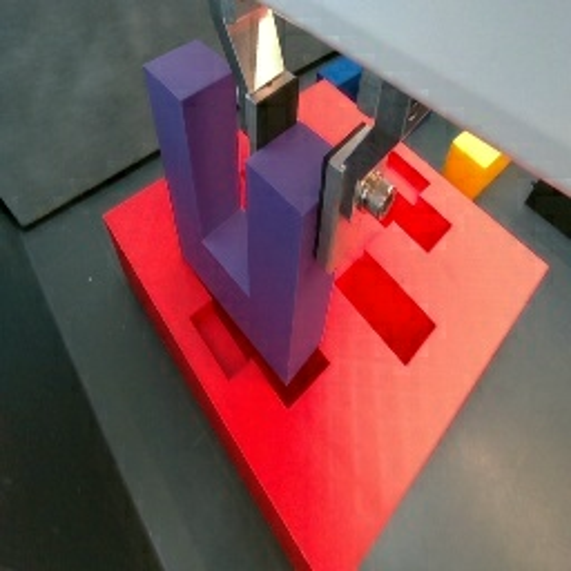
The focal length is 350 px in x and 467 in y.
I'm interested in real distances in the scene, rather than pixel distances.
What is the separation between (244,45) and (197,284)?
12.9cm

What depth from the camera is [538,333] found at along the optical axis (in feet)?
0.946

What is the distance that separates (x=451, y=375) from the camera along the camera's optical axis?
0.679 feet

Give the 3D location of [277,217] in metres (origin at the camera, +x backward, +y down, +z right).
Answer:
(-0.130, -0.020, 0.000)

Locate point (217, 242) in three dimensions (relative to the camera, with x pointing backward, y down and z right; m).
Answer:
(-0.198, -0.019, -0.035)

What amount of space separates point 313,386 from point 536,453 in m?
0.173

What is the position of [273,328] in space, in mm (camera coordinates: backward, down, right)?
(-174, 15, -3)

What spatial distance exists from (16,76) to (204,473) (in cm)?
29.1

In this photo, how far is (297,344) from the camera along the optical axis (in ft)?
0.573

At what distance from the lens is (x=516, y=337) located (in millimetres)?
285

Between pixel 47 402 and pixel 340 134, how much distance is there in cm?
26.2

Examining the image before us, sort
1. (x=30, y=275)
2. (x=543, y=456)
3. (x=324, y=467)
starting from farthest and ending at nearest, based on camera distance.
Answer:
(x=30, y=275) > (x=543, y=456) > (x=324, y=467)

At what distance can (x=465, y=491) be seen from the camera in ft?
0.751

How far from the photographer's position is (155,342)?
26.7 centimetres

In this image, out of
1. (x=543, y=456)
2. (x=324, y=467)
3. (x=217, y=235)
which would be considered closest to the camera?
(x=324, y=467)

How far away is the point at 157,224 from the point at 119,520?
14.3cm

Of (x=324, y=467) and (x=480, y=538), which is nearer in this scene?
(x=324, y=467)

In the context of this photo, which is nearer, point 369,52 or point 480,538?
point 369,52

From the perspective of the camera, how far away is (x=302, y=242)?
0.127 meters

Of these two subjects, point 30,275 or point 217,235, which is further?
point 30,275

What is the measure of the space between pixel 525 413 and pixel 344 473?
0.167 metres

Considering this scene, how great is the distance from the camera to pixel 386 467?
7.15 inches

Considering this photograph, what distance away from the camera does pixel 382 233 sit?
0.256 meters
